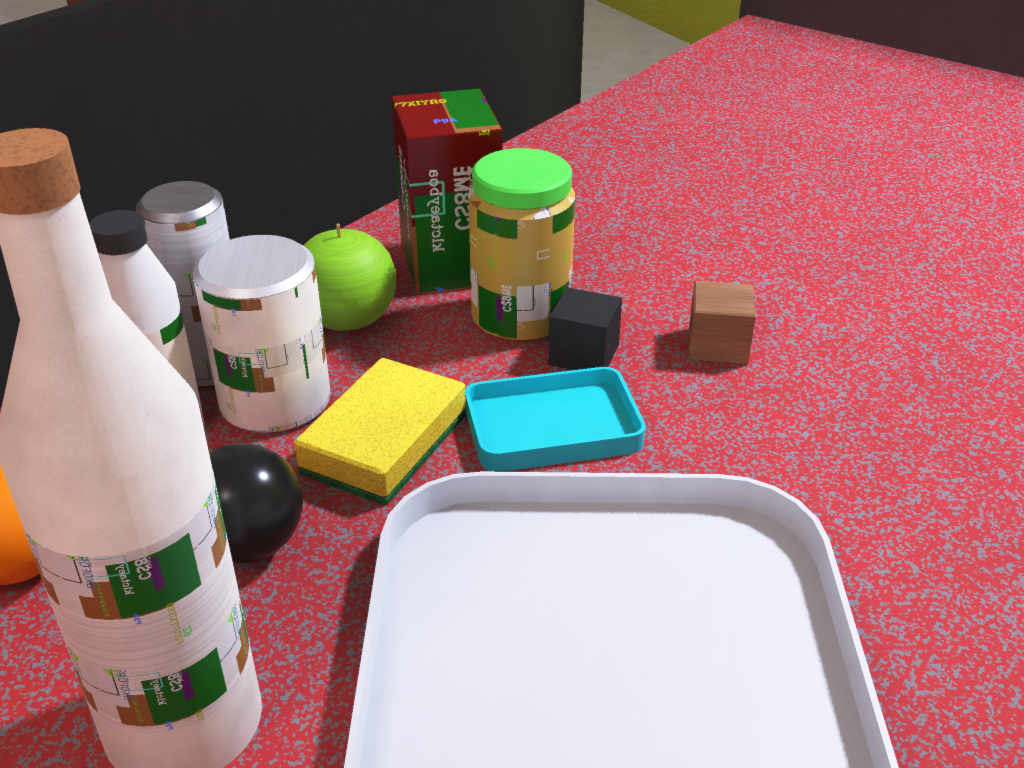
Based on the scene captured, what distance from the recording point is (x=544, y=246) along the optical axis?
0.75m

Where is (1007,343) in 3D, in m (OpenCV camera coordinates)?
(0.360, -0.029, 0.802)

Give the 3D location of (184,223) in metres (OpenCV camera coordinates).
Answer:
(-0.202, -0.099, 0.679)

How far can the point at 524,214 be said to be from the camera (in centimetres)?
73.7

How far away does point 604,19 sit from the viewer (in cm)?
410.5

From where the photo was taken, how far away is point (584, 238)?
0.93 meters

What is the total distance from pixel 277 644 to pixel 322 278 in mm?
284

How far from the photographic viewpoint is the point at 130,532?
1.375 ft

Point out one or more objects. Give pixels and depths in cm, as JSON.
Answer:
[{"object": "ball", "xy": [256, 499], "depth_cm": 58.7}, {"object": "tray", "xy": [553, 419], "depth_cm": 72.5}]

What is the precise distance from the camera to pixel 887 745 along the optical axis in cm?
50.1

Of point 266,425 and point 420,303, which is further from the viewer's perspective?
point 420,303

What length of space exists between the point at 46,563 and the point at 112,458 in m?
0.07

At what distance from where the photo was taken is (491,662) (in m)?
0.56

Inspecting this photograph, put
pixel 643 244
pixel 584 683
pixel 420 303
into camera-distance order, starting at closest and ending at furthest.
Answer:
pixel 584 683 < pixel 420 303 < pixel 643 244

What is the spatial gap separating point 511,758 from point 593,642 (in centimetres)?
8.2

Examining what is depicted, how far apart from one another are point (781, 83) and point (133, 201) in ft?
2.27

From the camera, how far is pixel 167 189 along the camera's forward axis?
27.72 inches

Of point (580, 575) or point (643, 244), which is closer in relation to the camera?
point (580, 575)
